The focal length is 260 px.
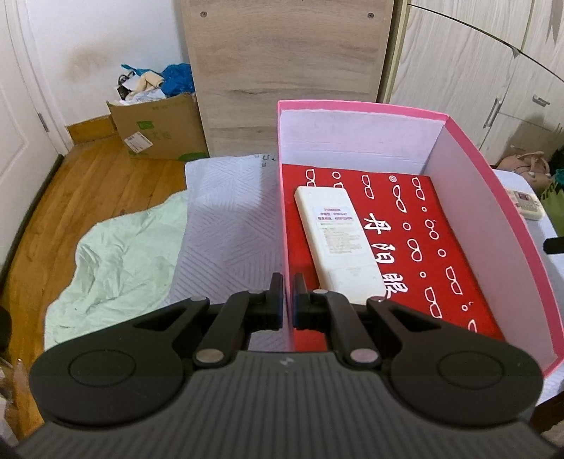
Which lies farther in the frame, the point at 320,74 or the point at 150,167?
the point at 150,167

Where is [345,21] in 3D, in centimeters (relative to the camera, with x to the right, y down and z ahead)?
(12.8, -41.8, 43.1)

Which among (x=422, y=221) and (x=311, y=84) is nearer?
(x=422, y=221)

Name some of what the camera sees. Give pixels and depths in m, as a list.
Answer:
- white patterned sheet (225, 226): 0.292 m
- full cardboard box (158, 130): 0.749 m
- wooden floor (87, 176): 0.862 m
- white remote (338, 244): 0.217 m
- pink box (493, 226): 0.188 m
- wooden panel (289, 71): 0.537 m

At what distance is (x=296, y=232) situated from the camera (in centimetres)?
23.9

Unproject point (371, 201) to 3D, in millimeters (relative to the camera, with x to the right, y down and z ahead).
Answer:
(92, -19, 269)

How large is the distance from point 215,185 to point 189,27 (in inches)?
15.84

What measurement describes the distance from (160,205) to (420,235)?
69.6 centimetres

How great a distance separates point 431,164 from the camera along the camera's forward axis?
289 mm

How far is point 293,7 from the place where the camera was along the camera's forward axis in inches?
16.20

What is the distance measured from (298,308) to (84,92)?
51.60 inches

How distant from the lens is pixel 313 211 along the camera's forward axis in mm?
238

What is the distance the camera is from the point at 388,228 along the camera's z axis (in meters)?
0.25

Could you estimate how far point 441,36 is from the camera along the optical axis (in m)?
0.41

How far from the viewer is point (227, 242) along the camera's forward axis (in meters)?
0.28

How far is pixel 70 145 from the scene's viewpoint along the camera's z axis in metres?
0.99

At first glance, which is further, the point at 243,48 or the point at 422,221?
the point at 243,48

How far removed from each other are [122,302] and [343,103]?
0.63 m
